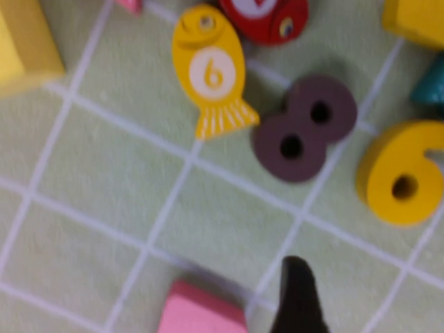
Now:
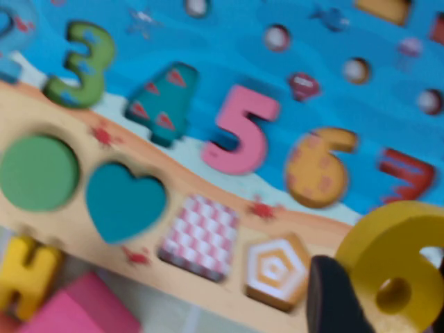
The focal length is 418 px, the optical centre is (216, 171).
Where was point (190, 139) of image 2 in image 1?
out of view
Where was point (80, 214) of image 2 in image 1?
out of view
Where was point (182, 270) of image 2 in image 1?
out of view
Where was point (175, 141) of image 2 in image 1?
out of view
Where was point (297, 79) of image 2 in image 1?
out of view
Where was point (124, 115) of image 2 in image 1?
out of view
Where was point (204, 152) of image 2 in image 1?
out of view
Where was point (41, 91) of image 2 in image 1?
out of view
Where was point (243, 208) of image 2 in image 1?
out of view
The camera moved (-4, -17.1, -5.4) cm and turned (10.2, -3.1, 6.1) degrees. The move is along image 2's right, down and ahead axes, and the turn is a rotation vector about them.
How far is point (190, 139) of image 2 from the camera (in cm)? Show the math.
In image 1: out of view, so can't triangulate
Depth by eye ≈ 19.4 cm
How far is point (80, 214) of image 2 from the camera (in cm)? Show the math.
In image 1: out of view, so can't triangulate
Depth by eye ≈ 19.5 cm
